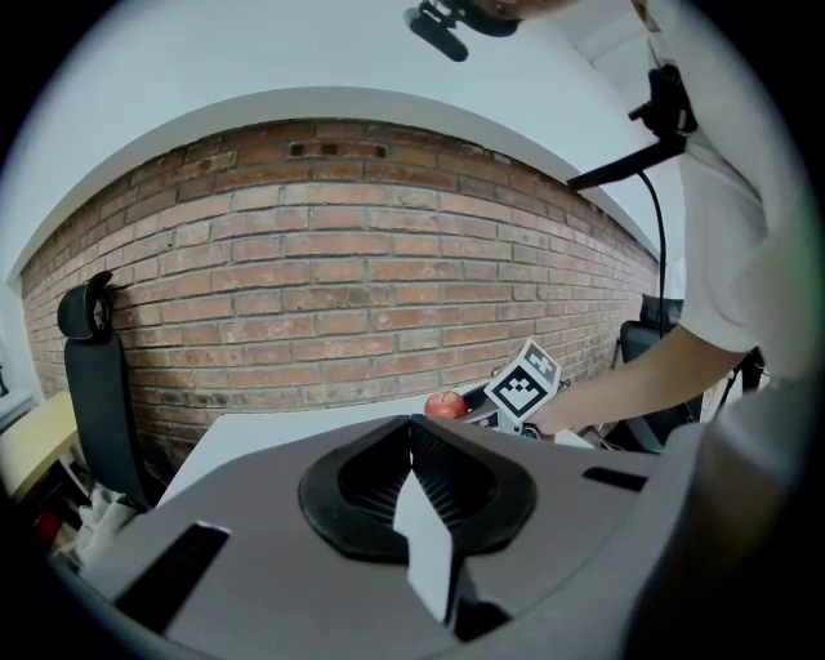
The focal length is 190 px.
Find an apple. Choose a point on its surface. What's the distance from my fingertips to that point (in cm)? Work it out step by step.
Where the fingertips would meet: pixel (423, 416), depth ≈ 11.0 cm
Apple: pixel (446, 405), depth ≈ 30.8 cm
Forward = object depth − fingertip depth = 30.8 − 11.0 = 19.8 cm
Right of the fingertips ≈ 5.3 cm
Down from the fingertips ≈ 7.7 cm
Total distance = √(forward² + right² + down²) = √(19.8² + 5.3² + 7.7²) = 21.9 cm
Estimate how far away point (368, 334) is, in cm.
45.1
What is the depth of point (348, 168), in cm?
35.4
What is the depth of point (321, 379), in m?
0.437
